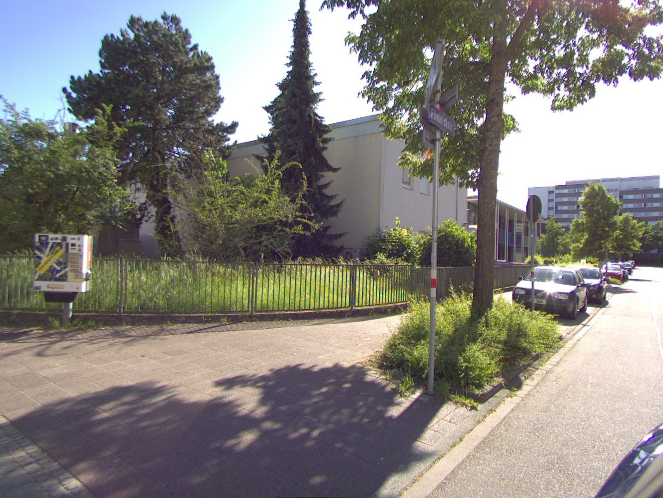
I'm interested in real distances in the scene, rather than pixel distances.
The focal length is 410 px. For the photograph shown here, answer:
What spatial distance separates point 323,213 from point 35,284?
1249 cm

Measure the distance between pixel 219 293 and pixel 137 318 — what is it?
6.33 feet

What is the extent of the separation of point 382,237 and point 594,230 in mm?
25229

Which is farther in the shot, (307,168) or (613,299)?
(613,299)

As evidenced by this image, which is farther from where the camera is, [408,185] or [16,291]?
[408,185]

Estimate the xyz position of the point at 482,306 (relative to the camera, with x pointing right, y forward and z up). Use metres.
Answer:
(2.63, 7.30, -0.96)

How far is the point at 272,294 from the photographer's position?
9635mm

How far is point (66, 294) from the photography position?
24.5 ft

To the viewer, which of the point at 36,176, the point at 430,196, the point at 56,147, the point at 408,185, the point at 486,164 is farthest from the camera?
the point at 430,196

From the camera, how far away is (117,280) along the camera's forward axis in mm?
8660

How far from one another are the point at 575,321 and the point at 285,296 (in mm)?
7905

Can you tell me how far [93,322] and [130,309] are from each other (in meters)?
0.67

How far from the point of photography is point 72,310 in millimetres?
8098

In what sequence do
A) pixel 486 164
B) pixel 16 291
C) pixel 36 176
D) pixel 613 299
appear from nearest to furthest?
pixel 486 164, pixel 16 291, pixel 36 176, pixel 613 299

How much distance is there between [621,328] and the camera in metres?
10.5

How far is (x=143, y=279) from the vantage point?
9.15m

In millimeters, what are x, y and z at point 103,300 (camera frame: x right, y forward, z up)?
(-4547, 8067, -991)

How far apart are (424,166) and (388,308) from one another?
3638mm

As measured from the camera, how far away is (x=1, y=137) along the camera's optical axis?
10.5 metres

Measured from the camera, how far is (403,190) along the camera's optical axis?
72.3ft

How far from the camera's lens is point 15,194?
35.8 feet

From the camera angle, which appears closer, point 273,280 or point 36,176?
point 273,280

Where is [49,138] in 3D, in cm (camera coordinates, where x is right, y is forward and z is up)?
(-834, 1182, 314)
